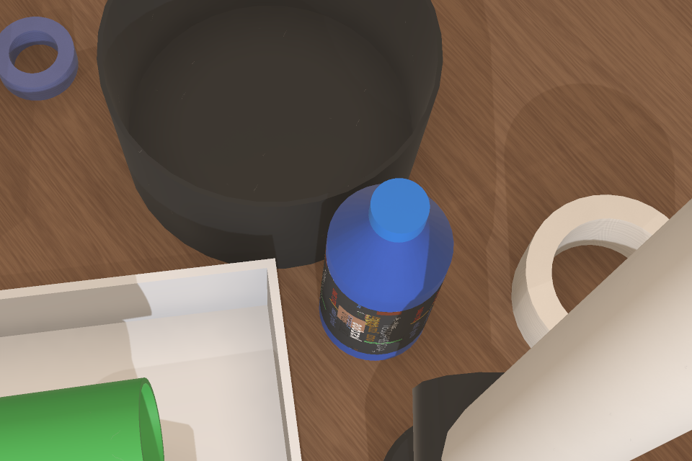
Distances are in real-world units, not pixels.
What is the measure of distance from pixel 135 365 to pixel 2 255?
113 millimetres

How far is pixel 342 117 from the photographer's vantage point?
0.825 metres

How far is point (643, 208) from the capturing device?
766 mm

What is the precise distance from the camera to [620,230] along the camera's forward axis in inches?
30.55

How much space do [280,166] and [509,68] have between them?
0.174 m

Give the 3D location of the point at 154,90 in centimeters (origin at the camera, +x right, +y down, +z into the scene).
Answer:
(-12.8, -9.3, 82.4)

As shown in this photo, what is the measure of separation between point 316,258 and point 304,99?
11.5cm

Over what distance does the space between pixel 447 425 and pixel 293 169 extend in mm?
261

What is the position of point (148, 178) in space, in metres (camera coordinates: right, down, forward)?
(-0.115, -0.030, 0.720)

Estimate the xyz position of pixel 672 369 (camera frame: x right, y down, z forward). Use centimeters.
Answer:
(9.3, 3.9, 35.1)

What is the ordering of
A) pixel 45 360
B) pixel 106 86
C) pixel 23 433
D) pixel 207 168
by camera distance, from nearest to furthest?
pixel 23 433, pixel 106 86, pixel 45 360, pixel 207 168

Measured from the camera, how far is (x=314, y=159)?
2.666ft

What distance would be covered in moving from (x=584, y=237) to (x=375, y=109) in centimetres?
16.3

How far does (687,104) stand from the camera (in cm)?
84.8

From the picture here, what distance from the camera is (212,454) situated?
74.2 centimetres

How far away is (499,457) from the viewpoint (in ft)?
1.684

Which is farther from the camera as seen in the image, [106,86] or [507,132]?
[507,132]

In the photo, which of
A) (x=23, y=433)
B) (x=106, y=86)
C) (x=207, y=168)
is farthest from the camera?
(x=207, y=168)

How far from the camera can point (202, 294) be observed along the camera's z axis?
73.9cm

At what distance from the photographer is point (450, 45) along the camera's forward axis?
0.853 m

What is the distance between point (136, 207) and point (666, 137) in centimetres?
35.8

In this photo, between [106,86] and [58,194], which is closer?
[106,86]

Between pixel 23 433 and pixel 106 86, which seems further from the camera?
pixel 106 86
